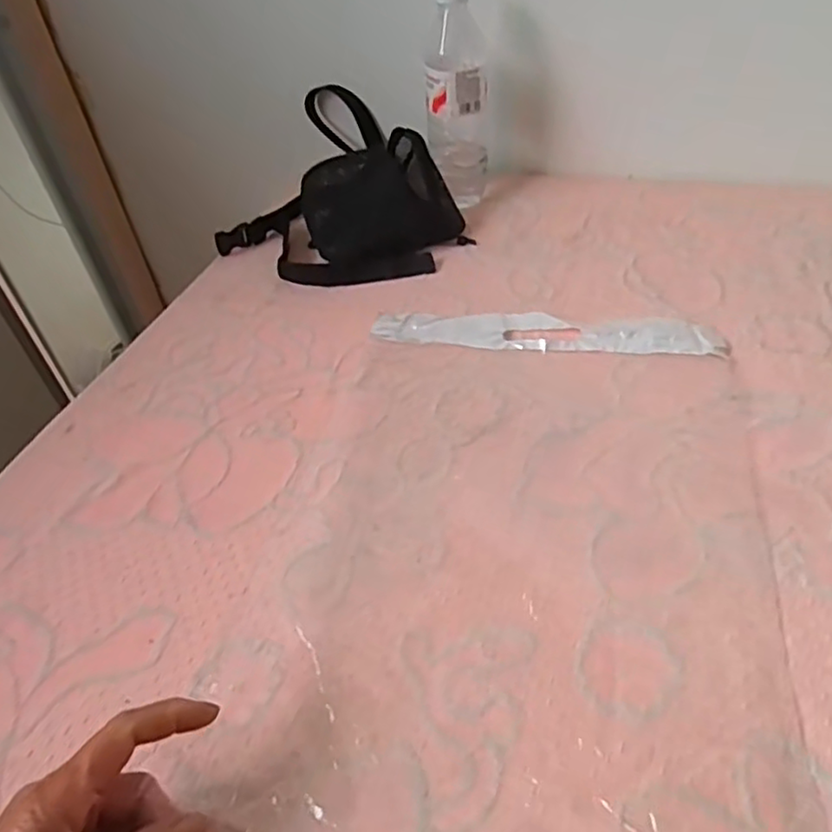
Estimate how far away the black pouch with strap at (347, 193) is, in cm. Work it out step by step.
Edges: (215, 235), (474, 243)
Actual size ≈ 30.4 cm
Size in the image = √((474 - 215)² + (243 - 235)²) = 259 px
Focal length ≈ 650 px
Distance = focal length · actual size / size in the image = 650 · 30.4 / 259 = 76.3 cm
